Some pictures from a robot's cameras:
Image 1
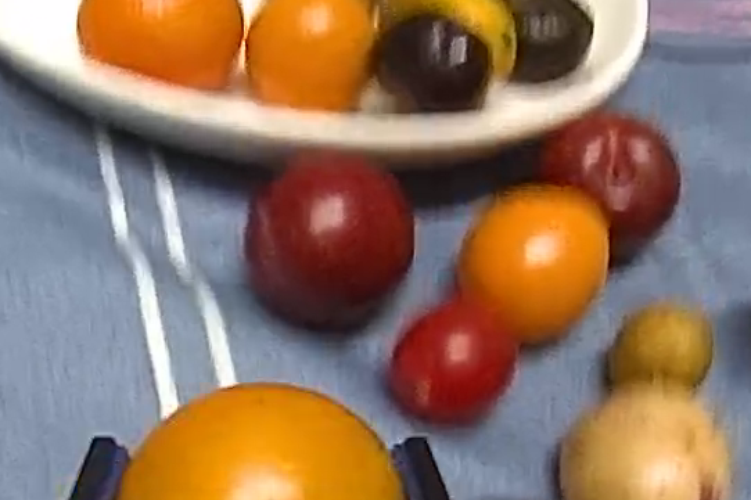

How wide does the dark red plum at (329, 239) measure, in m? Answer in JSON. {"result_m": 0.037}
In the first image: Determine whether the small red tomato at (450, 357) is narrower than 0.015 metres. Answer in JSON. {"result": false}
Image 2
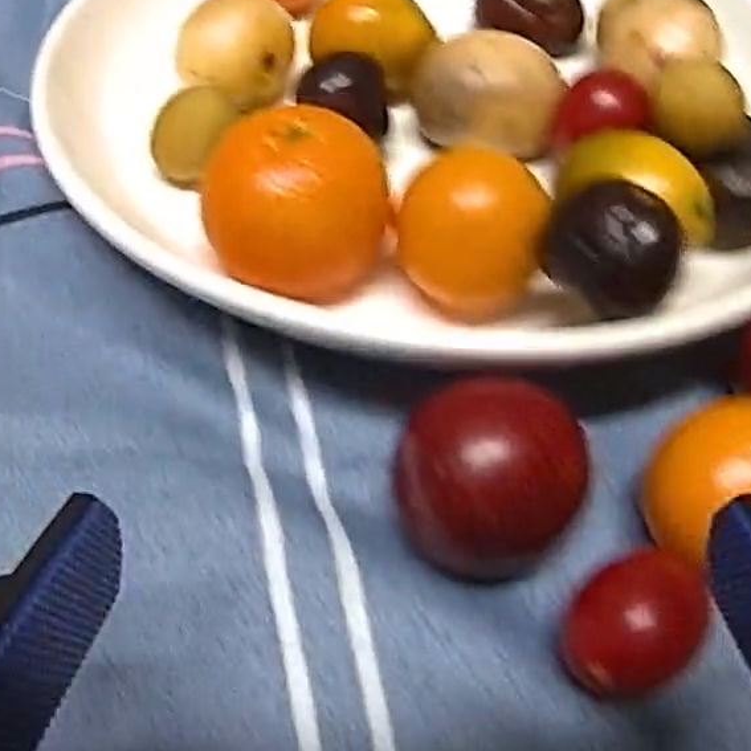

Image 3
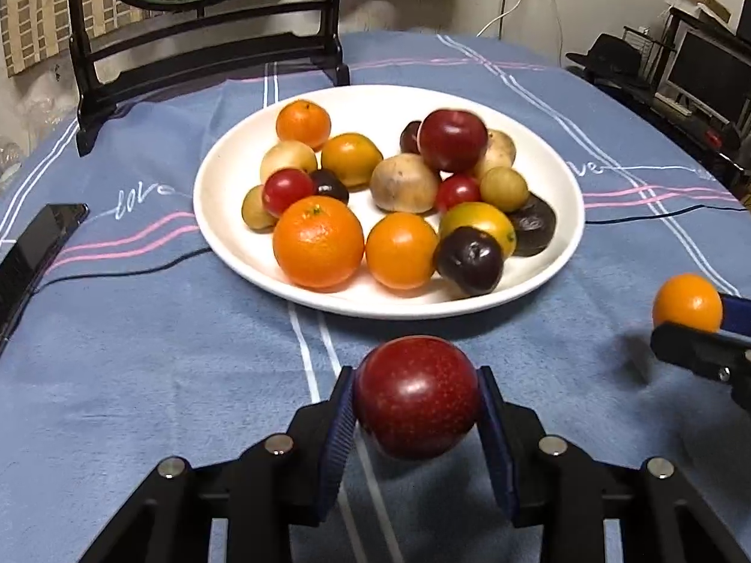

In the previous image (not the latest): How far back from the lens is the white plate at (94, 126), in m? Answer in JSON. {"result_m": 0.221}
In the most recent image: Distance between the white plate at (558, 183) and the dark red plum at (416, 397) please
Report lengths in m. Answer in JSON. {"result_m": 0.209}
